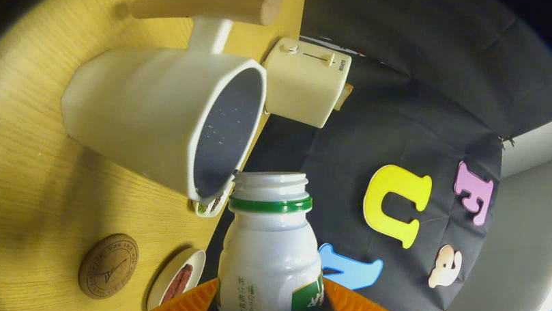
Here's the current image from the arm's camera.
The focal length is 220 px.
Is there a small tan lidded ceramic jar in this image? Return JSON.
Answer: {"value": false}
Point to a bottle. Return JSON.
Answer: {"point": [269, 279]}
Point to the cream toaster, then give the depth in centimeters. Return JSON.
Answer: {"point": [307, 80], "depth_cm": 36.8}
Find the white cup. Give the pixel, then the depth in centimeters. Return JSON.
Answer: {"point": [152, 118], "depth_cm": 6.7}
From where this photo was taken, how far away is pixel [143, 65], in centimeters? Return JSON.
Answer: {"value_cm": 7.6}
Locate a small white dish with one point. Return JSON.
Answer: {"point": [170, 277]}
